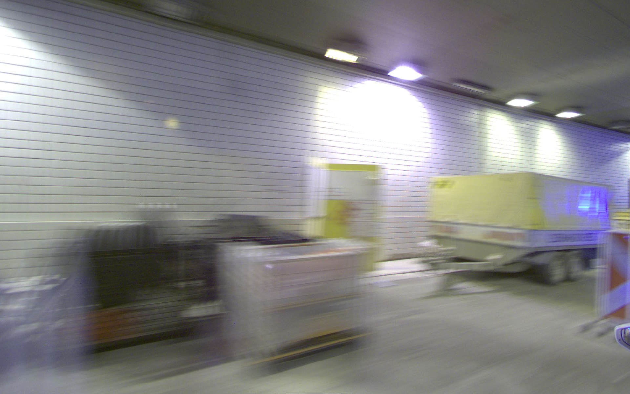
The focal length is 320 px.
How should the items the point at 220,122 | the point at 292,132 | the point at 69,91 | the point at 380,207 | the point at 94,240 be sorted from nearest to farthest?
the point at 94,240, the point at 69,91, the point at 220,122, the point at 292,132, the point at 380,207

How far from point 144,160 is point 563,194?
24.0ft

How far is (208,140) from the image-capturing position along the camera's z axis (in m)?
5.91

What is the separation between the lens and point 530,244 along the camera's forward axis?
5.25 metres

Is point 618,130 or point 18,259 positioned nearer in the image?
point 18,259

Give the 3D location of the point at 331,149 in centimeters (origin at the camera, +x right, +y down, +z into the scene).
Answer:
(32, -106, 715)

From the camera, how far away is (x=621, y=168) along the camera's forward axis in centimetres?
1380

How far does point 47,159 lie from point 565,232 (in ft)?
28.3

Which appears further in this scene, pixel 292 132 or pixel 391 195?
pixel 391 195

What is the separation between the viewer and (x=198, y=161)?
227 inches

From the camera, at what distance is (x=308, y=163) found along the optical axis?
22.5 ft

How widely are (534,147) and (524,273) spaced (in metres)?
6.12

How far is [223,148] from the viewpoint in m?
6.03

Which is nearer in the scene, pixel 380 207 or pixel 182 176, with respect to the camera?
pixel 182 176

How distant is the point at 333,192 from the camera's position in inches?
268

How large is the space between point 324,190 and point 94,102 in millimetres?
4184

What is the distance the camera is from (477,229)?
5.92 meters

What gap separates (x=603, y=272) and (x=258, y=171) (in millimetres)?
5425

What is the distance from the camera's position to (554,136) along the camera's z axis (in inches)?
454

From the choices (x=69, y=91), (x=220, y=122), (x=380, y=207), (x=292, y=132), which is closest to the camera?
(x=69, y=91)

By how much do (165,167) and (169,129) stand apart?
25.1 inches

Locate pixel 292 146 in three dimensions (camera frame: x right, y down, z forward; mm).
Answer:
(-526, -1046, 6710)

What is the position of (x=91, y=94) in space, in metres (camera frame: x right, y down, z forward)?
(-3.53, -1.58, 5.06)
